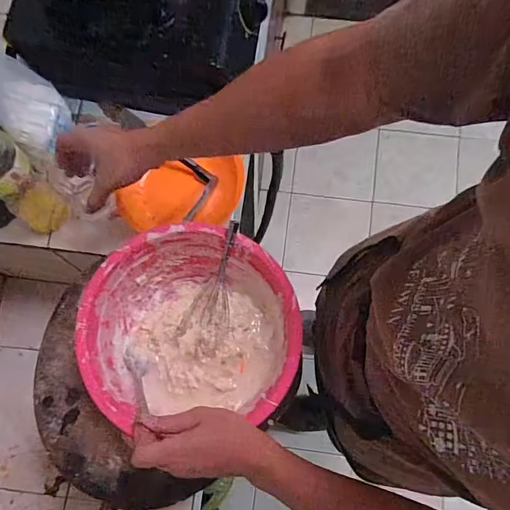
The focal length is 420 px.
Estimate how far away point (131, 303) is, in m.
0.491
